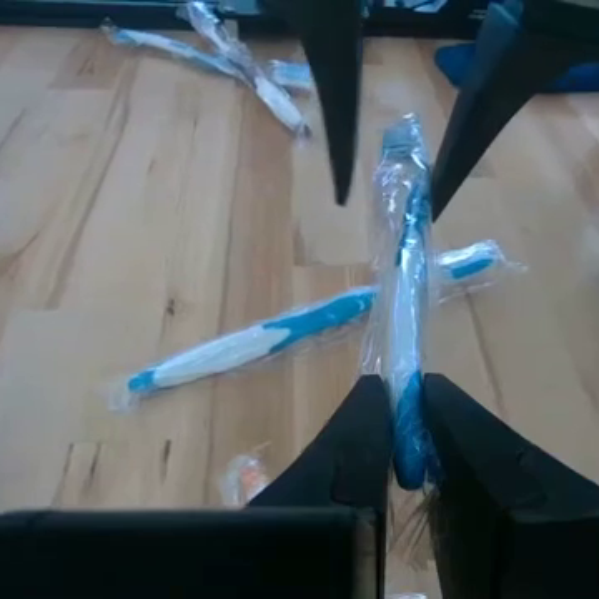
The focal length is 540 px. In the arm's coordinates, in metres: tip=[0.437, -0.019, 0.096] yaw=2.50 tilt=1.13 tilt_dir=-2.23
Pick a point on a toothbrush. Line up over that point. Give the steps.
Toothbrush: pixel (240, 348)
Going straight down, the gripper lands at: (376, 576)
Offset right in the image ~ -0.059 m
Offset up in the image ~ 0.091 m
Image right, in the arm's axes = (cos(yaw), sin(yaw)) = (cos(2.50), sin(2.50)) = (-0.801, 0.598)
Image up, in the arm's axes = (-sin(yaw), cos(yaw)) = (-0.598, -0.801)
Move = offset right * image right + offset up * image up = -0.059 * (-0.801, 0.598) + 0.091 * (-0.598, -0.801) = (-0.007, -0.108) m
Target = tip + move = (0.437, -0.019) + (-0.007, -0.108) = (0.430, -0.127) m
Length of the move = sqrt((-0.007)**2 + (-0.108)**2) = 0.108 m
Lined up already (within 0.02 m)? 0.108 >= 0.02, so no
